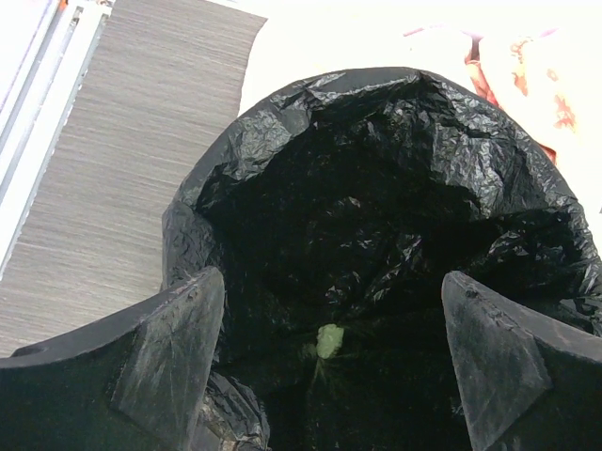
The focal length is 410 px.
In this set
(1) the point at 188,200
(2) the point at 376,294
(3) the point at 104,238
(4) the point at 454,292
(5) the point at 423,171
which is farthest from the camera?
(3) the point at 104,238

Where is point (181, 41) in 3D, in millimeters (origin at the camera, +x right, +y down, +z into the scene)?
(-141, -219, 497)

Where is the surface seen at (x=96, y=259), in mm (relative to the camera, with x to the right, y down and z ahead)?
(-207, 35, 432)

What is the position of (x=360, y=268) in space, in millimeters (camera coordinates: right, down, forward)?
(61, 44, 410)

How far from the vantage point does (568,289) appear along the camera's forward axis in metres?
0.208

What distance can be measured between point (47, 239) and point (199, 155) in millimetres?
174

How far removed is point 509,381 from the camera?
0.085 m

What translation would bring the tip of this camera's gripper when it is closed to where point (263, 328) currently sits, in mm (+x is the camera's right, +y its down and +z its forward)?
(-32, 41, 89)

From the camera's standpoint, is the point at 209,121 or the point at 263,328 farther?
the point at 209,121

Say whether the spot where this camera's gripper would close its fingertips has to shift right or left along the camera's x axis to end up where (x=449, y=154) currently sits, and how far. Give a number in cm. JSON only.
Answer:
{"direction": "right", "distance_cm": 7.6}

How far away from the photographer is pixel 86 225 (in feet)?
1.441

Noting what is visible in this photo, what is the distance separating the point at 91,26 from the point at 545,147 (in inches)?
21.34

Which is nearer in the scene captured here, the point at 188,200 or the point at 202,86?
the point at 188,200

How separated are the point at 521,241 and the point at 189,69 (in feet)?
1.352

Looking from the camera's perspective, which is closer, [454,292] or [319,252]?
[454,292]

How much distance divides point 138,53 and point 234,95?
0.120 meters

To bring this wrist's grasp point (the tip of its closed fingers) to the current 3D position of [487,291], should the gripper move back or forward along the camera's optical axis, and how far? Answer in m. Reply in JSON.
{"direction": "back", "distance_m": 0.039}

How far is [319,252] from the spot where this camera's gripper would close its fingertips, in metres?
0.239

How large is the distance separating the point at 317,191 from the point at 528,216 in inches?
5.98

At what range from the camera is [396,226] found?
371 millimetres

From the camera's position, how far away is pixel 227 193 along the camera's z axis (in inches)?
8.06

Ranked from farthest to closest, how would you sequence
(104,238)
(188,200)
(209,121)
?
(209,121), (104,238), (188,200)

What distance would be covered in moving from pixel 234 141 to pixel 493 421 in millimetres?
159

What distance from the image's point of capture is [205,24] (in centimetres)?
50.5

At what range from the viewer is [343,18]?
49.8 centimetres

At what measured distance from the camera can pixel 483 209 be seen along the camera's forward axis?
0.238 meters

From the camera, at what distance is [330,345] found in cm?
39.8
